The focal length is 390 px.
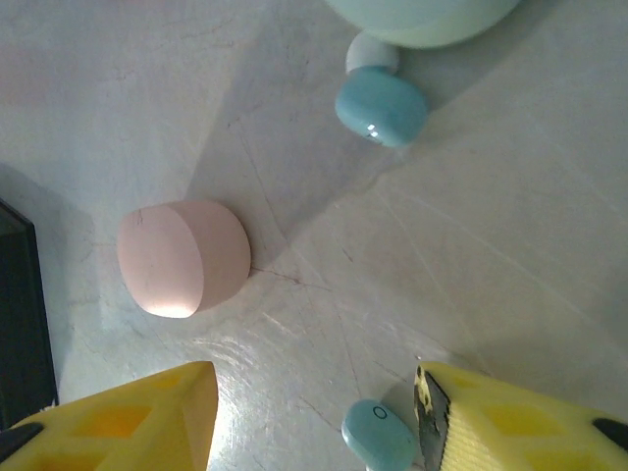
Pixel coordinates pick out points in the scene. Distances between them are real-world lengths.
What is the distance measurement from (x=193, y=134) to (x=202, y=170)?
1.4cm

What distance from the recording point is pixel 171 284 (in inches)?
5.10

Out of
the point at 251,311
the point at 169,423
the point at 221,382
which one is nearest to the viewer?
the point at 169,423

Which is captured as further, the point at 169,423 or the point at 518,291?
the point at 518,291

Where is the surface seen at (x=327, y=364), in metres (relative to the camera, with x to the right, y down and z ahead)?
(0.006, 0.042, 0.127)

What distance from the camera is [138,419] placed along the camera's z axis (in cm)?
7.0

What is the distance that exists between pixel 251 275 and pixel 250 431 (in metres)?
0.072

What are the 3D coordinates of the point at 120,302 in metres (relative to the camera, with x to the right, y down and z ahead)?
(-0.109, 0.038, 0.221)

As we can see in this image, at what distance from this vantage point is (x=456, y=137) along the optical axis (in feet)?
0.287

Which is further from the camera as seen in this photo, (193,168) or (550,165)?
(193,168)

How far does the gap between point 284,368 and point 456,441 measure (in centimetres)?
8.3

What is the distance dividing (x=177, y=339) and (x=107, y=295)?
0.243 feet

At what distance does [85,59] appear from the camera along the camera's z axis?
0.625 feet

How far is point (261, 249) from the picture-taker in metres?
0.136

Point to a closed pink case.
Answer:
[182, 258]

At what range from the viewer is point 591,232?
0.075m

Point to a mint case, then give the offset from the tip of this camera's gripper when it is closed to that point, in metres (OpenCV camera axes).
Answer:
[422, 15], offset (0.018, -0.073, -0.027)

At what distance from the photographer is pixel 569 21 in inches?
2.79

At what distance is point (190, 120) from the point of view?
5.79 inches
